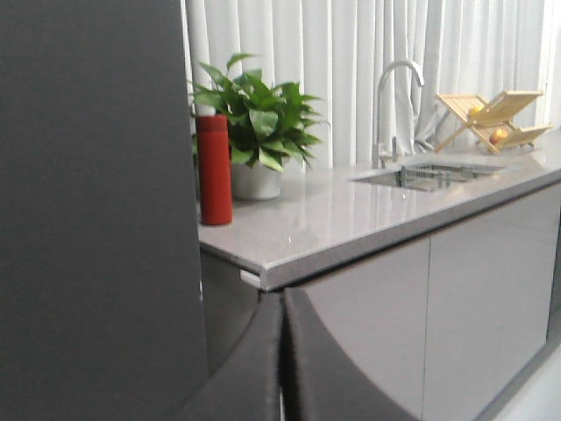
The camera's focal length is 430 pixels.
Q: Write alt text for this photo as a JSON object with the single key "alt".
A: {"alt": "A kitchen counter with a leafy potted plant, a red cylinder, a sink with a tall faucet and a wooden rack, in front of pale curtains"}
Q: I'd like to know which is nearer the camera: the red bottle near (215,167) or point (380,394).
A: Point (380,394)
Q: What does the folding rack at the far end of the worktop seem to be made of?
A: It seems to be made of light-coloured wood.
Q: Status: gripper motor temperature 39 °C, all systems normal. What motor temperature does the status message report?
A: 39 °C
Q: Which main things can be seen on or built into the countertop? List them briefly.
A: Potted plant, red cylinder, sink, faucet, wooden rack
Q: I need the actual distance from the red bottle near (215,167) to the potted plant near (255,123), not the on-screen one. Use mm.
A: 194 millimetres
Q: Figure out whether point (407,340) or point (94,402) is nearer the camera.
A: Point (94,402)
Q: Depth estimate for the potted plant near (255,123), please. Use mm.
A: 1041 millimetres
